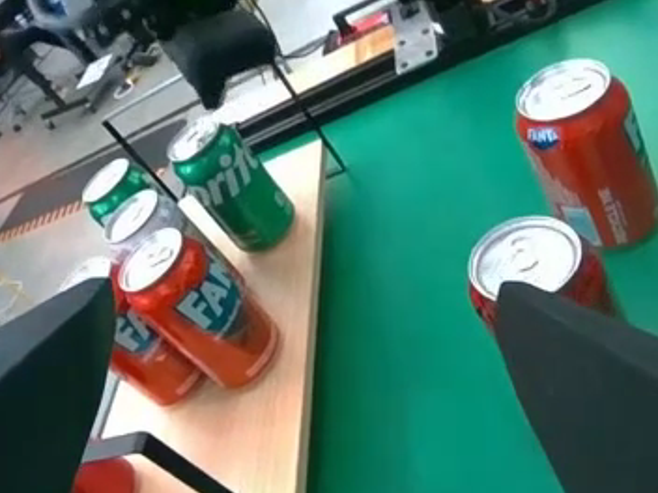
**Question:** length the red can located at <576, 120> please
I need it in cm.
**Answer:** 12.6 cm.

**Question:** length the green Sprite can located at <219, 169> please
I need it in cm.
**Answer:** 13.2 cm.

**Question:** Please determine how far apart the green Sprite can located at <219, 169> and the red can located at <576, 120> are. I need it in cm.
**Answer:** 26.9 cm.

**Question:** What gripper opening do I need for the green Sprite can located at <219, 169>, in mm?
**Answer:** 62 mm.

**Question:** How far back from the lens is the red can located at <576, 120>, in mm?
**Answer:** 348 mm.

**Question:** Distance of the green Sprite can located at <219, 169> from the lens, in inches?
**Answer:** 20.0 in.

